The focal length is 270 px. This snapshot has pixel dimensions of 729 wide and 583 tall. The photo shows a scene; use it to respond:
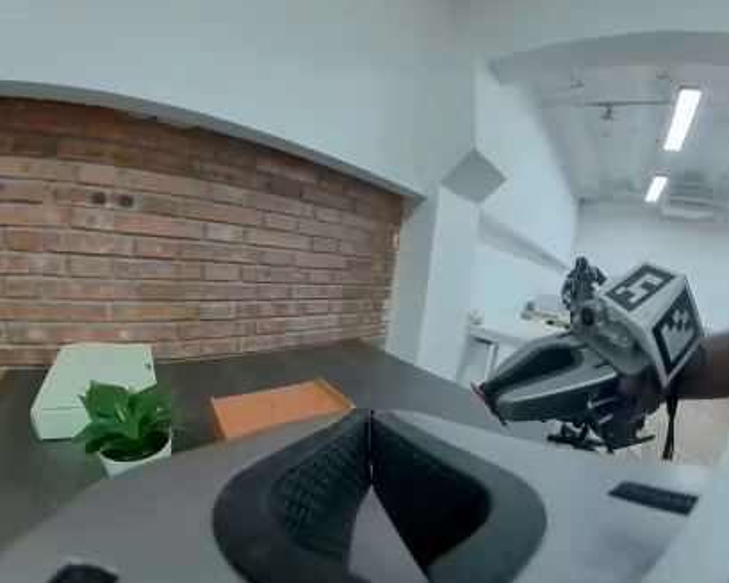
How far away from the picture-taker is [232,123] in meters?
0.603

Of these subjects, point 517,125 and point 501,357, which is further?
point 501,357

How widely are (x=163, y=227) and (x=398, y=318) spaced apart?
1.051 m

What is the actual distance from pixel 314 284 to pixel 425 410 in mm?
609

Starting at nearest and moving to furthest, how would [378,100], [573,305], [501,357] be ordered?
[378,100], [573,305], [501,357]

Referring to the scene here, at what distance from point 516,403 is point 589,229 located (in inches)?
231.06

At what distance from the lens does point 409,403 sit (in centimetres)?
70.6

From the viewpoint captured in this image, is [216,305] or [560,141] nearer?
[216,305]

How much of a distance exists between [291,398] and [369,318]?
2.524ft

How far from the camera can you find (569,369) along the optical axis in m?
0.189

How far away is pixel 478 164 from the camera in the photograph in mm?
1105

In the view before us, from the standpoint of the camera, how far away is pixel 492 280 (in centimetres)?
230.3

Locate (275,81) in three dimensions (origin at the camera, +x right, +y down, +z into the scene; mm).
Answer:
(-262, -605, 634)

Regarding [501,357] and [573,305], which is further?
[501,357]

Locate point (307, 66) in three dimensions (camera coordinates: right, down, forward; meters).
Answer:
(-0.184, -0.702, 0.681)

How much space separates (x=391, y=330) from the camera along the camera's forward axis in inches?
53.49

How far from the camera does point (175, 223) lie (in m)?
0.666

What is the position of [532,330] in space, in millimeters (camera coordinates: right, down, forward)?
(1284, 312, 1856)

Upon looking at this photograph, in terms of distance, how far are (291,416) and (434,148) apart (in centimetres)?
121.2

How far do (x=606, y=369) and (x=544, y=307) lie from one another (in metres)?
3.592

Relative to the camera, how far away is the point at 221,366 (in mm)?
761

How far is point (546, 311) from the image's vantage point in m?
3.035

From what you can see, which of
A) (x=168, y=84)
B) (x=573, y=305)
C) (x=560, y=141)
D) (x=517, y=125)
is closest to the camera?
(x=168, y=84)
